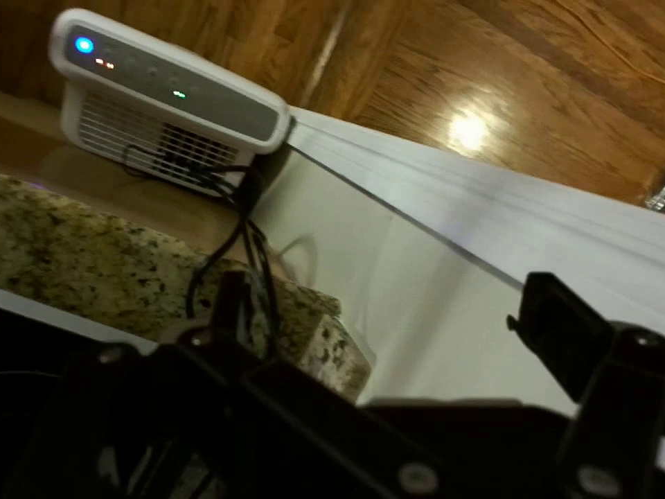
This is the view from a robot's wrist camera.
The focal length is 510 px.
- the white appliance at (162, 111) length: 38.2 cm
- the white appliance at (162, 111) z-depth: 90.1 cm
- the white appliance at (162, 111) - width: 24.5 cm
